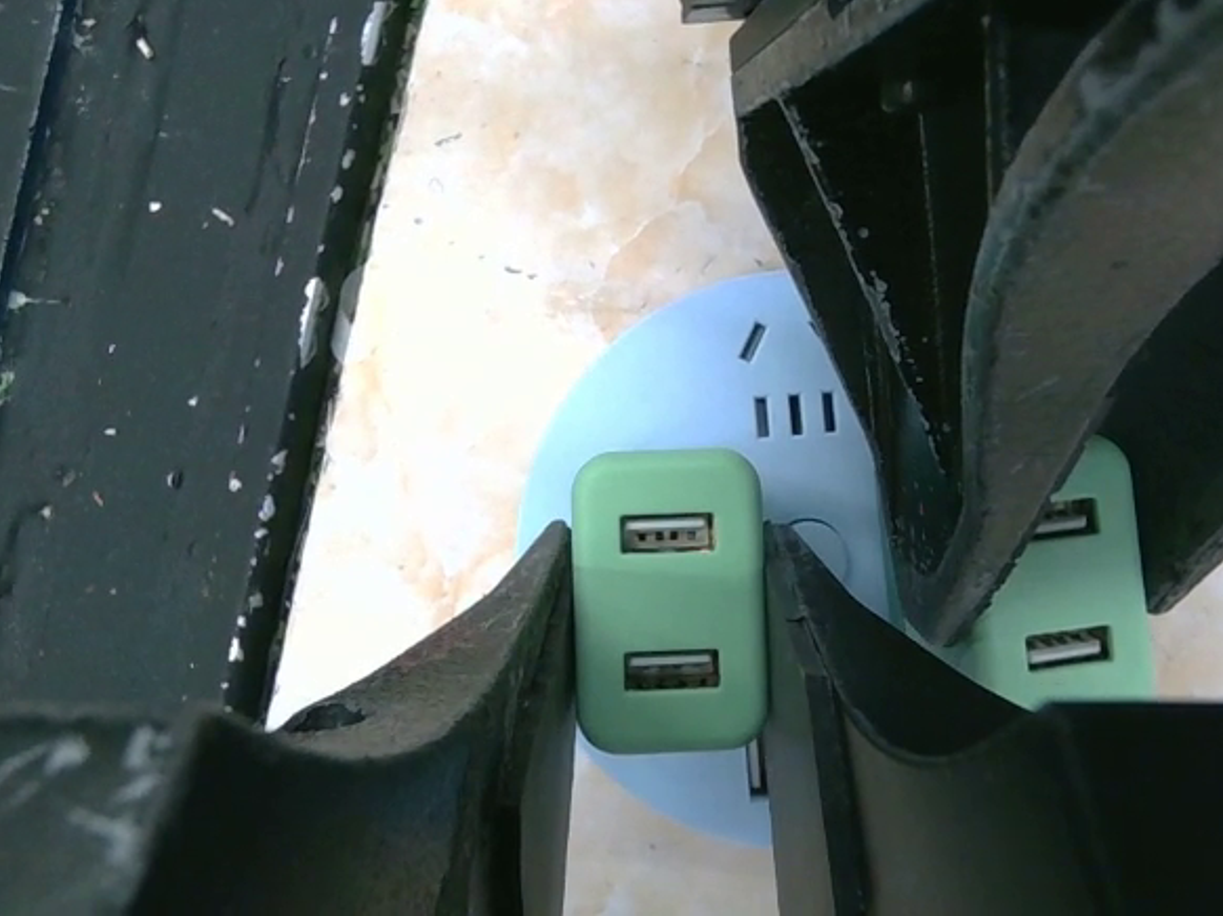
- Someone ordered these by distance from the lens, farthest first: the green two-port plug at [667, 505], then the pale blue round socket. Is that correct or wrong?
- wrong
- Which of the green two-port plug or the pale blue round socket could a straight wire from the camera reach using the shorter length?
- the green two-port plug
